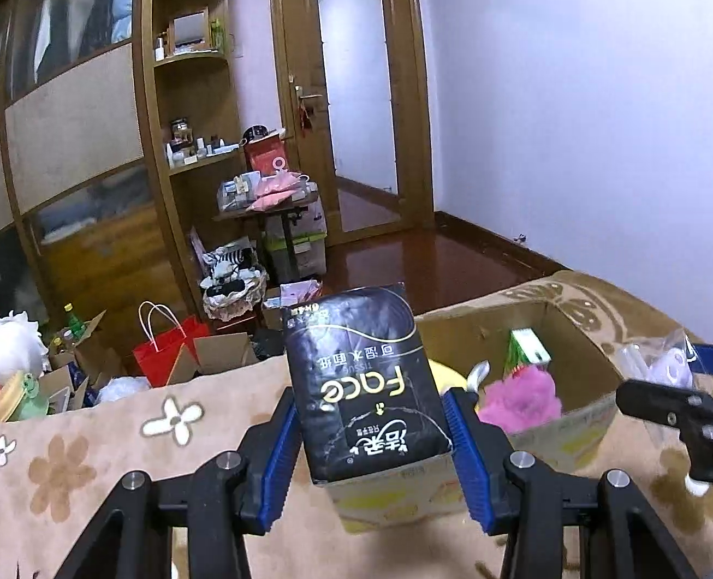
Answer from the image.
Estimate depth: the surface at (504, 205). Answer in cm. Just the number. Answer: 163.8
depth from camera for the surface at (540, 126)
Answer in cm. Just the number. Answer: 123.0
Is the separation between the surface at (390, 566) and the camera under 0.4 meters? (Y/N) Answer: Y
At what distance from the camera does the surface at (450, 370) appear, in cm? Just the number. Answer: 30.2
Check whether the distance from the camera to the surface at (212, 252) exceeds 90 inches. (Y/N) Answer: N
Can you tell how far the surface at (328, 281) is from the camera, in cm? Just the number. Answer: 168.8
